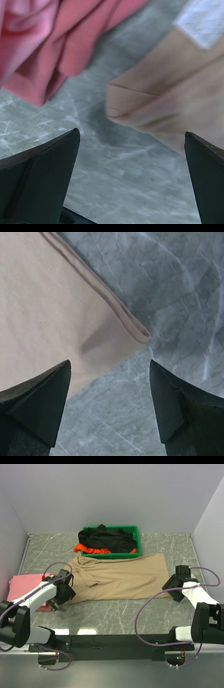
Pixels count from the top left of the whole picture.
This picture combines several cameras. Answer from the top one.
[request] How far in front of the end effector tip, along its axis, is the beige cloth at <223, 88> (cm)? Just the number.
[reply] 2.8
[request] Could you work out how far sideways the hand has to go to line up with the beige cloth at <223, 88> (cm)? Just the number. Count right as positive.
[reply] 7.4
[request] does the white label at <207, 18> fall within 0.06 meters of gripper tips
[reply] No
